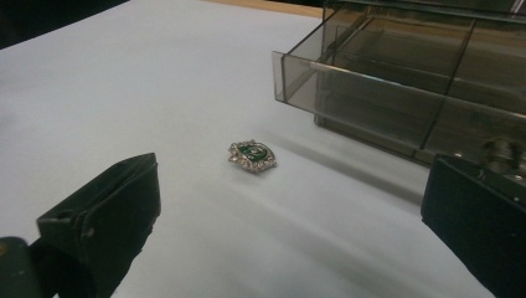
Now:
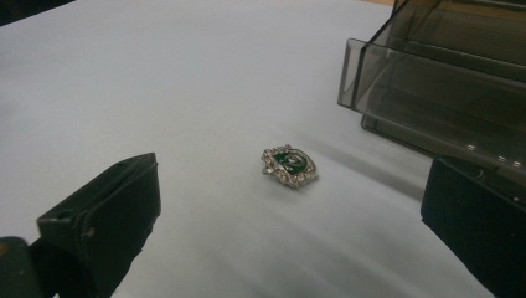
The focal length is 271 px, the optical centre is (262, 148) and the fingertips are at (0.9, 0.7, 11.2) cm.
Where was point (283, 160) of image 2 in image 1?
[247, 151]
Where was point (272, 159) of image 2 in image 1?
[237, 150]
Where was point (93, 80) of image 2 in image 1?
[88, 92]
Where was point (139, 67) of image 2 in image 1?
[129, 81]
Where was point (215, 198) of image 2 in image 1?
[190, 183]
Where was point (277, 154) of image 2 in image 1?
[242, 147]
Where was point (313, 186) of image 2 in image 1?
[272, 171]
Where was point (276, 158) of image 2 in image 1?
[240, 149]
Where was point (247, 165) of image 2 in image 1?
[217, 156]
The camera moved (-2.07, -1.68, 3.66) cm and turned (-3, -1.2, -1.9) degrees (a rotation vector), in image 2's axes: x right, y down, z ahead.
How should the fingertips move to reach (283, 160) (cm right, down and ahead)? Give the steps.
In image 1: (247, 151)
Lens distortion: small
With the camera's turn undone = (247, 151) rotated by (3, 1.2, 1.9) degrees = (253, 136)
Parallax in x = 253 - 283 = -30 px
Pixels from centre = 253 - 262 = -9 px
Depth = (focal length * move right - pixels from centre * move ahead) / parallax = (271 * (-2.07) - (-9) * 3.66) / (-30) = (-560.97 - (-32.94)) / (-30) = -528.03 / (-30) = 17.6 cm
Right of the camera = (x - centre x) * depth / focal length = (283 - 262) * 17.6 / 271 = 1.4 cm
Down from the camera = (y - centre y) * depth / focal length = (160 - 148) * 17.6 / 271 = 0.8 cm
From the fingertips = (right, down, depth) - fingertips = (1.4, 0.8, 17.6) - (0.9, 0.7, 11.2) = (0.5, 0.1, 6.4) cm
Is that point where the fingertips would close? no
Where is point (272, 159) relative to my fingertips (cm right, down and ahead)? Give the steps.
In image 1: (237, 150)
Lens distortion: small
With the camera's turn undone = (237, 150) rotated by (3, 1.2, 1.9) degrees = (243, 135)
Parallax in x = 243 - 272 = -29 px
Pixels from centre = 243 - 262 = -19 px
Depth = (focal length * move right - pixels from centre * move ahead) / parallax = (271 * (-2.07) - (-19) * 3.66) / (-29) = (-560.97 - (-69.54)) / (-29) = -491.43 / (-29) = 16.9 cm
Right of the camera = (x - centre x) * depth / focal length = (272 - 262) * 16.9 / 271 = 0.6 cm
Down from the camera = (y - centre y) * depth / focal length = (159 - 148) * 16.9 / 271 = 0.7 cm
From the fingertips = (right, down, depth) - fingertips = (0.6, 0.7, 16.9) - (0.9, 0.7, 11.2) = (-0.3, 0.0, 5.7) cm
Is that point where the fingertips would close? no
